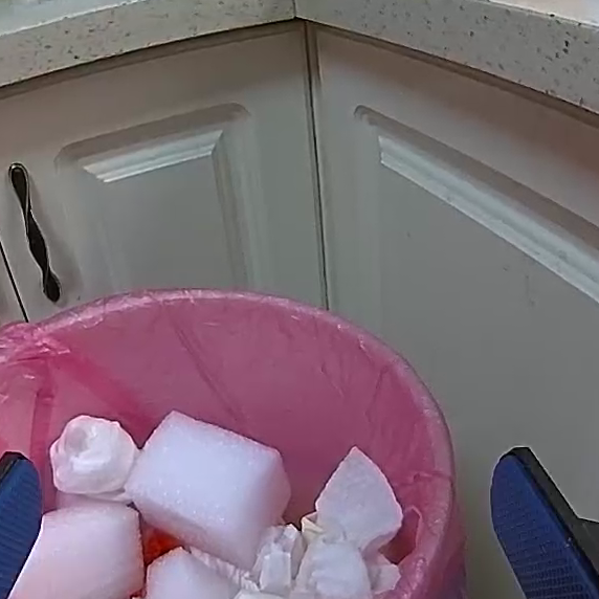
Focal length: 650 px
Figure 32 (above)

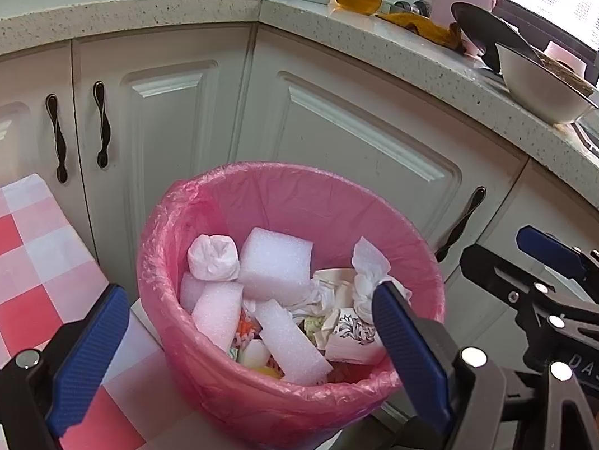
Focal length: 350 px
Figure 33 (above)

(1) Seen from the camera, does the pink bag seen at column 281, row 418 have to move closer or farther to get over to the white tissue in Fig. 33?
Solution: farther
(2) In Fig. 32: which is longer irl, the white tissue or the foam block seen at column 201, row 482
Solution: foam block
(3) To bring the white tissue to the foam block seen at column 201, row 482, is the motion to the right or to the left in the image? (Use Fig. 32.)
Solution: right
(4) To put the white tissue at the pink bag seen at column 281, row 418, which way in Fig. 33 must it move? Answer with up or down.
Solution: down
